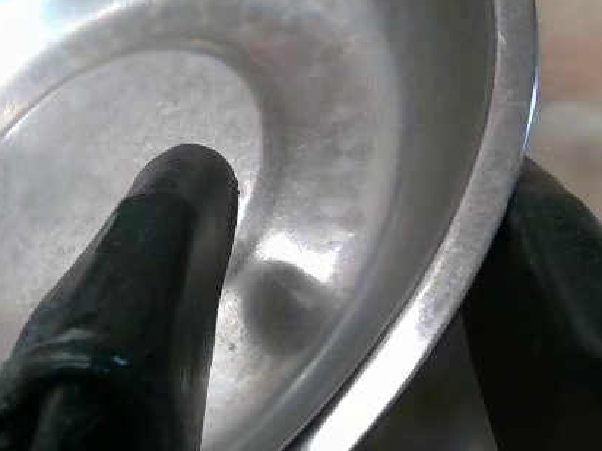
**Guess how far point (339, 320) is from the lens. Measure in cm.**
10.6 centimeters

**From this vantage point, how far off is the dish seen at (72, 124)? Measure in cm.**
16.6 centimeters

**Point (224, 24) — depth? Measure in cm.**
15.8 centimeters

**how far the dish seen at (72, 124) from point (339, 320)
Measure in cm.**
10.3 centimeters

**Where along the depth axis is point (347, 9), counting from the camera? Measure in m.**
0.138 meters

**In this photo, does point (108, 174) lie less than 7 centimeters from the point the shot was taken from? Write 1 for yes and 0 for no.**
0

